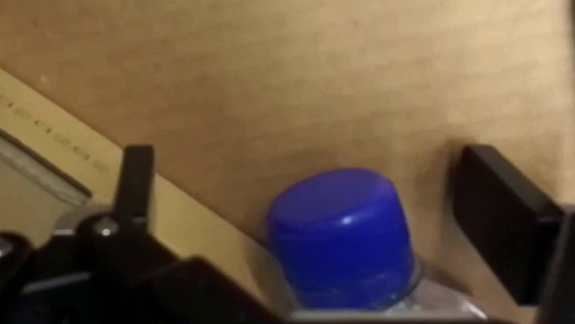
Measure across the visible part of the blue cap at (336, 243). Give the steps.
True size ≈ 3.3 cm
Opposite edges: (277, 258), (407, 227)
Size in pixels = sqrt((407 - 277)^2 + (258 - 227)^2) = 134 px
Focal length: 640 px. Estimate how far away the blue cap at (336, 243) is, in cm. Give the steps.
Depth = focal length * true size / size in pixels = 640 * 3.3 / 134 = 15.8 cm
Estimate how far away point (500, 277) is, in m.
0.142
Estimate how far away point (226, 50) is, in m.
0.172
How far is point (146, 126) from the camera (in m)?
0.185
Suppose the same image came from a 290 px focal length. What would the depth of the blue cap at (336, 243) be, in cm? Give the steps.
Depth = focal length * true size / size in pixels = 290 * 3.3 / 134 = 7.1 cm
